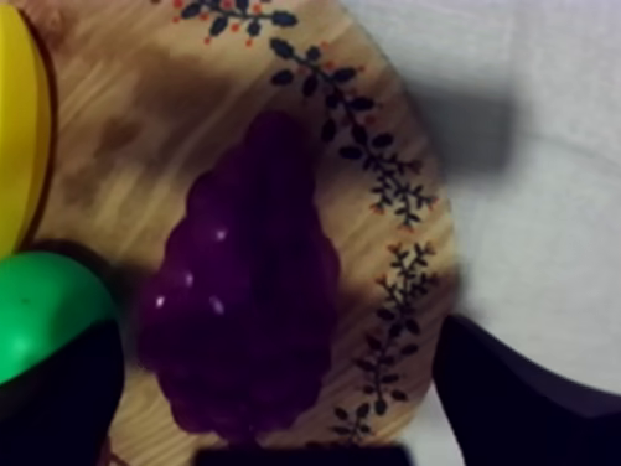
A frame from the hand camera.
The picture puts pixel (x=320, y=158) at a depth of 6.7 in.
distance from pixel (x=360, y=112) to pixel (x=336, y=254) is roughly 2.0 in
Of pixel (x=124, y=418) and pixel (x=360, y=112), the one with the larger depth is pixel (x=124, y=418).
